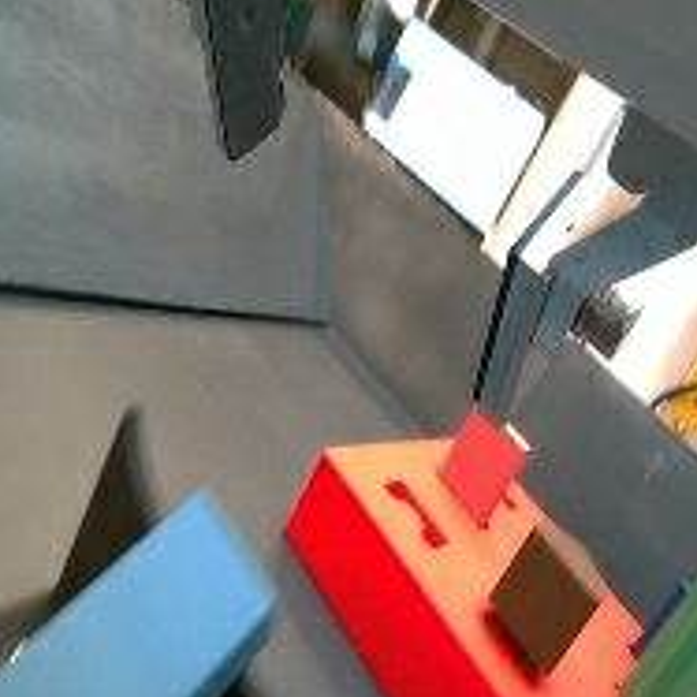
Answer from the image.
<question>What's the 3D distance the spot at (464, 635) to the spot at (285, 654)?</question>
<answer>Just about 8.9 centimetres.</answer>
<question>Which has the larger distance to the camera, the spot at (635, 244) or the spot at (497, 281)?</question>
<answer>The spot at (497, 281) lies farther out.</answer>
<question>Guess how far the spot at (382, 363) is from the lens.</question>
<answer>63.0 centimetres, roughly.</answer>
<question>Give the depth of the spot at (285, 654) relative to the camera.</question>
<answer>It's about 28.4 centimetres away.</answer>
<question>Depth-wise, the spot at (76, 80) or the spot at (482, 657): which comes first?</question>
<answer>The spot at (482, 657), I think.</answer>
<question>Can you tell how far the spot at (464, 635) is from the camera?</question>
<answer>Close to 28.8 centimetres.</answer>
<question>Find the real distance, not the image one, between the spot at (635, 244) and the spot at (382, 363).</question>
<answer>Just about 52.8 centimetres.</answer>
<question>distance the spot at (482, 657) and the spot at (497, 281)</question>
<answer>Around 36.0 centimetres, point to point.</answer>
